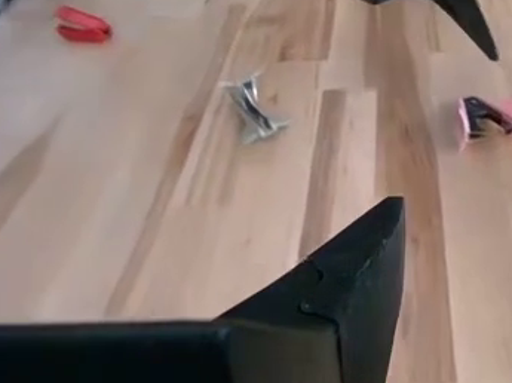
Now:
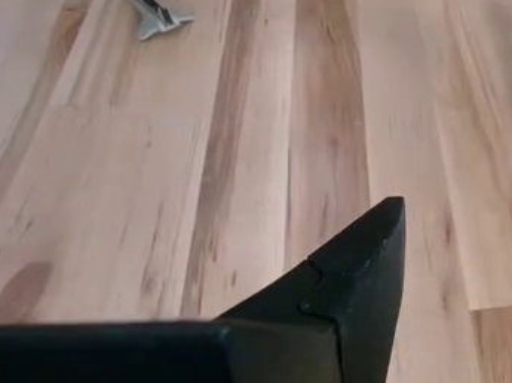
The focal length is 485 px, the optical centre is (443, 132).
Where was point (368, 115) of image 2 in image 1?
[445, 211]
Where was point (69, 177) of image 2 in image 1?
[183, 273]
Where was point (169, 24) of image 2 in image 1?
[269, 130]
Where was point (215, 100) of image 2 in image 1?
[307, 199]
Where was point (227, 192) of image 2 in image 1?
hidden
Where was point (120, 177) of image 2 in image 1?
[226, 273]
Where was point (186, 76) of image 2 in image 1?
[282, 177]
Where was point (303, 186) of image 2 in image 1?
hidden
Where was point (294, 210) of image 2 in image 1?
hidden
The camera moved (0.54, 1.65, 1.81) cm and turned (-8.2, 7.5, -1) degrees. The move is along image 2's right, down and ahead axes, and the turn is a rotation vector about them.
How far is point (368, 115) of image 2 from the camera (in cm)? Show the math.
In image 1: (445, 211)
Lens distortion: small
Corrected for the turn = (445, 211) rotated by (8.2, -7.5, 1) degrees = (381, 141)
Disparity in y = 141 - 115 = 26 px
Pixels from centre = 141 - 132 = 9 px
Depth = (focal length * move down - pixels from centre * move ahead) / disparity = (485 * 1.65 - 9 * 1.81) / 26 = (800.25 - 16.29) / 26 = 783.96 / 26 = 30.2 cm
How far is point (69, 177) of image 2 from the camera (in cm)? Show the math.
In image 1: (183, 273)
Lens distortion: too large to triangulate
Depth by eye ≈ 24.6 cm
